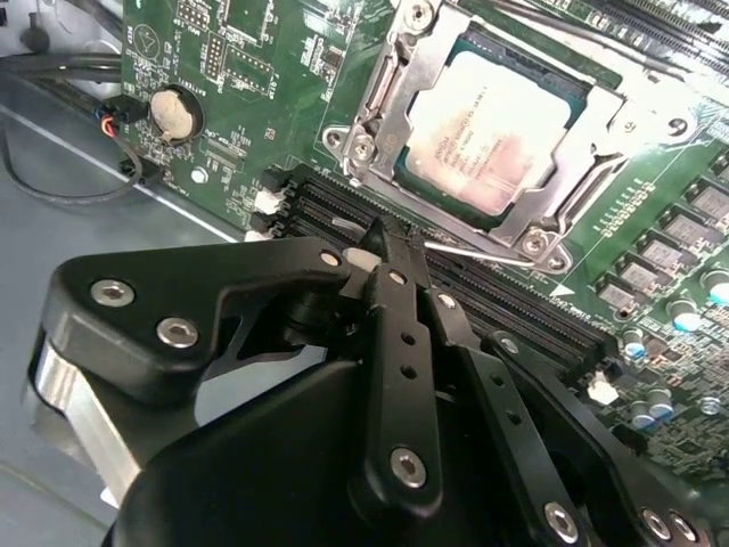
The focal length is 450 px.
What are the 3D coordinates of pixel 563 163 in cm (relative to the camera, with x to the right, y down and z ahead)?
(6.2, -3.3, 14.0)

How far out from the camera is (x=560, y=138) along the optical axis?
0.447 ft

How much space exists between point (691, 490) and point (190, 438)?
0.23 meters

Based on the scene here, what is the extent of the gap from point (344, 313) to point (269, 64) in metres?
0.10

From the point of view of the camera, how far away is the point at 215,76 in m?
0.17

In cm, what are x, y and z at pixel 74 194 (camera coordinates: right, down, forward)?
(-12.5, -3.3, 19.4)

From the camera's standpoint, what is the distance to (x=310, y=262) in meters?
0.10

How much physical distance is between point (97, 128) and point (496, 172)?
197 mm

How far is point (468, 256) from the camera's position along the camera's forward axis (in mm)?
175

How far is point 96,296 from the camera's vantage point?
0.07 m

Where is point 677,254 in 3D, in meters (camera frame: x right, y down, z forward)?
(0.100, -0.005, 0.142)

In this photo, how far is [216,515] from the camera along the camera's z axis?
52 millimetres

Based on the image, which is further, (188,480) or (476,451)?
(476,451)

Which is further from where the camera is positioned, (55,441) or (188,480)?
(55,441)

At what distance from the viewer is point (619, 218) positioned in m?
0.15

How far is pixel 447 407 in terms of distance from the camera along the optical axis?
9.0cm

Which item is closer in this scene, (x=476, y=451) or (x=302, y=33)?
(x=476, y=451)

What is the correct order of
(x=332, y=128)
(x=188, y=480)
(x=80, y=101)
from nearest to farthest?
1. (x=188, y=480)
2. (x=332, y=128)
3. (x=80, y=101)

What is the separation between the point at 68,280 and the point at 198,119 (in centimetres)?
13.3

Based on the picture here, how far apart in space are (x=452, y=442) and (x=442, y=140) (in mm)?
100

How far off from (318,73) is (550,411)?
0.13 meters

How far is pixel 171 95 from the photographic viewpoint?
17.7 cm

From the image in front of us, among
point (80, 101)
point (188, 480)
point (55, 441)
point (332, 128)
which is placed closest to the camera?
point (188, 480)
